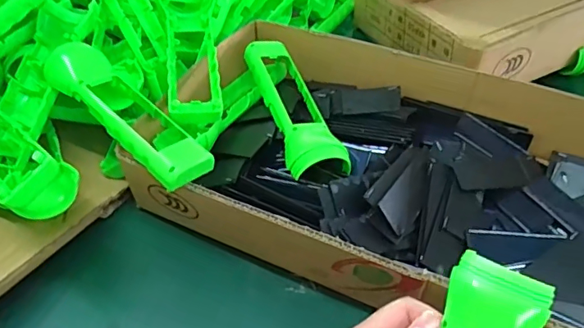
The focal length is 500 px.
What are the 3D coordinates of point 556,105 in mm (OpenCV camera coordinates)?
(232, -51, 442)

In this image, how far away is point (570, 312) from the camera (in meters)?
0.340

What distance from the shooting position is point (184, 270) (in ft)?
1.317

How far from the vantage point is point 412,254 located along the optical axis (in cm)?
37.8

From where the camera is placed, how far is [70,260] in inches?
16.16

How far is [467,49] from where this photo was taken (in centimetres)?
47.3

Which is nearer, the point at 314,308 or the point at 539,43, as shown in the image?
the point at 314,308

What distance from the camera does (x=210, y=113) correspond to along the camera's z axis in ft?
1.302

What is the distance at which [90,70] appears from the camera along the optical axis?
407 millimetres

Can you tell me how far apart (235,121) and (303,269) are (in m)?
0.146

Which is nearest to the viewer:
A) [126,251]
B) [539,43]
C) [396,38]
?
[126,251]

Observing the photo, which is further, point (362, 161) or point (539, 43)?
point (539, 43)

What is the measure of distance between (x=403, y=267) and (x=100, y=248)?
254mm

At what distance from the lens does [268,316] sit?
0.372m

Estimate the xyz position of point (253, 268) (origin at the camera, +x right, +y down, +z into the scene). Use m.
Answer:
(-0.031, 0.083, 0.399)

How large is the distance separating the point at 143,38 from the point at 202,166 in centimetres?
17.9

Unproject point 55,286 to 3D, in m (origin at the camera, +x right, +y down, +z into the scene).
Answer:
(-0.186, 0.096, 0.395)

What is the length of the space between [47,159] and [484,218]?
32.2cm

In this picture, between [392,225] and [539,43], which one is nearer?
[392,225]

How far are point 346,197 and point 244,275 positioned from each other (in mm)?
102

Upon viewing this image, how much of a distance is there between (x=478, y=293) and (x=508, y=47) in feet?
1.006

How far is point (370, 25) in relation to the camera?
23.94 inches

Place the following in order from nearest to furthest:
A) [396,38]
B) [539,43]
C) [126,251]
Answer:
[126,251]
[539,43]
[396,38]
